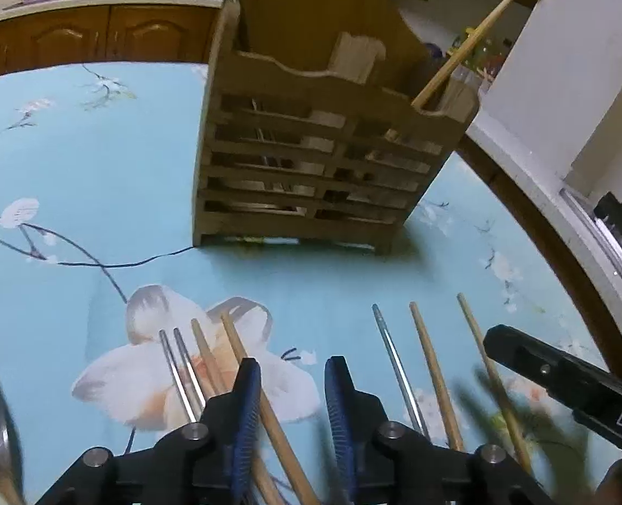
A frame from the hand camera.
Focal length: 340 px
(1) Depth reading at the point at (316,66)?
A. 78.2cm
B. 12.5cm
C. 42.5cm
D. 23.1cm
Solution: D
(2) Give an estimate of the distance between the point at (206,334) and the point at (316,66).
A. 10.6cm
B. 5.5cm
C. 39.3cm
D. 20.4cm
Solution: D
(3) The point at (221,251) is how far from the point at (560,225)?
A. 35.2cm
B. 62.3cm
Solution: B
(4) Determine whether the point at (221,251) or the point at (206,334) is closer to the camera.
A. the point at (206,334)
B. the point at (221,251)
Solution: A
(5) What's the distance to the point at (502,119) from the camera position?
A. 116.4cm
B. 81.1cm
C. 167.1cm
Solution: B
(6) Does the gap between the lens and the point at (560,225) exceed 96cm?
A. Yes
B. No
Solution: B
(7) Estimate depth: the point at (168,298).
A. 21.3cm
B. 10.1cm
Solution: A
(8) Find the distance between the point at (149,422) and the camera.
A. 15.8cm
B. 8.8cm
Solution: A
